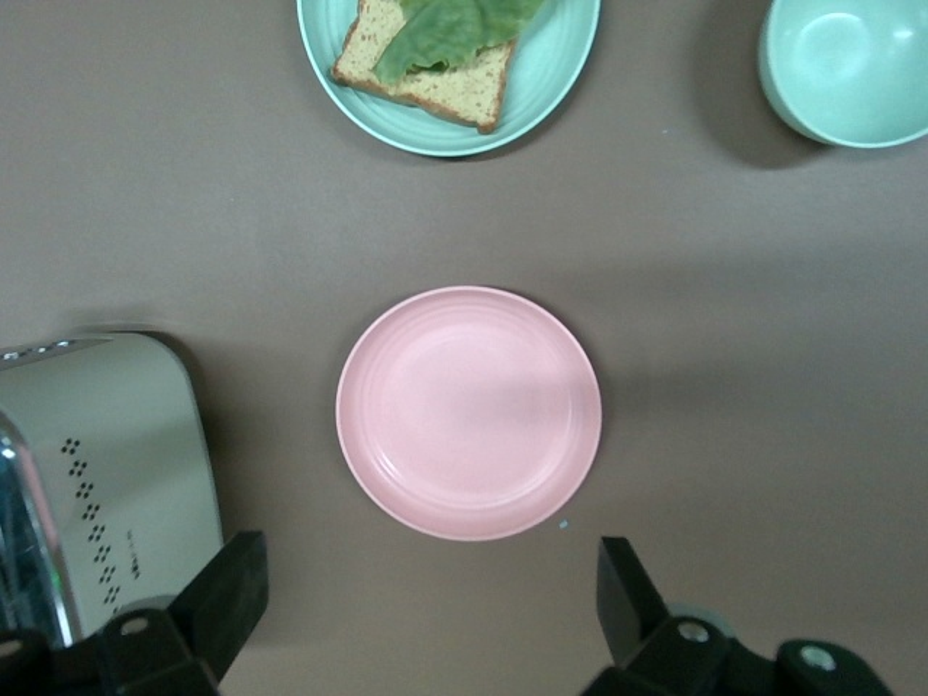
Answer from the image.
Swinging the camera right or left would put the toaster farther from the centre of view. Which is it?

Right.

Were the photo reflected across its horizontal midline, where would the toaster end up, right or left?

Left.

